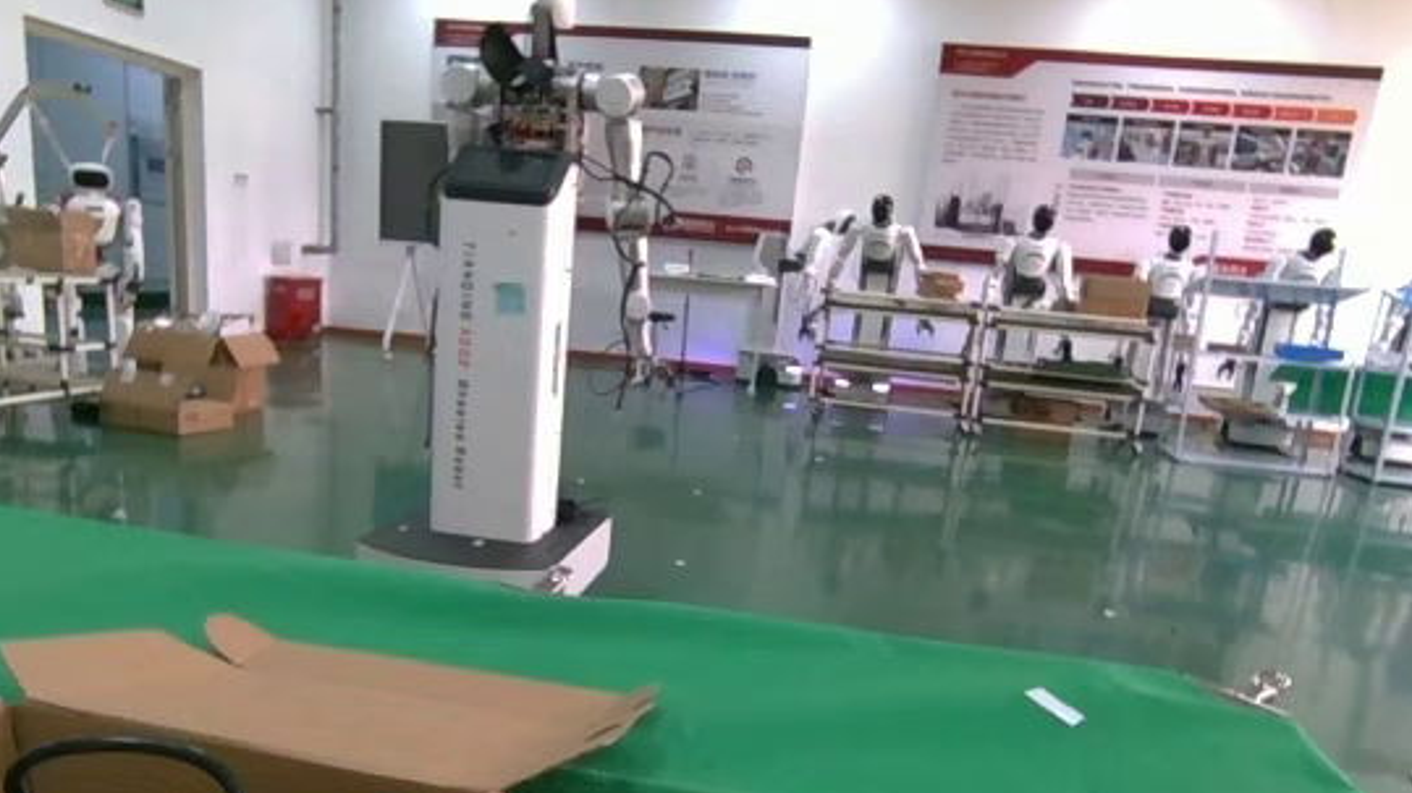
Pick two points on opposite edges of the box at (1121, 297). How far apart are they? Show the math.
Physical span ≈ 36.6 cm
Edge pixels: (1082, 292), (1149, 301)
Span in pixels = sqrt((1149 - 1082)^2 + (301 - 292)^2) = 68 px
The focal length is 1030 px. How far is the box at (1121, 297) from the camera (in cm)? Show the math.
Distance = focal length * physical span / span in pixels = 1030 * 36.6 / 68 = 554.4 cm
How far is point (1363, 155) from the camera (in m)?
5.782
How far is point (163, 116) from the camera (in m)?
5.966
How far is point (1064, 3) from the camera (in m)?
5.897
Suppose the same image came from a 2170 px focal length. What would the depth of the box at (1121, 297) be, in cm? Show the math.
Distance = focal length * physical span / span in pixels = 2170 * 36.6 / 68 = 1168.0 cm
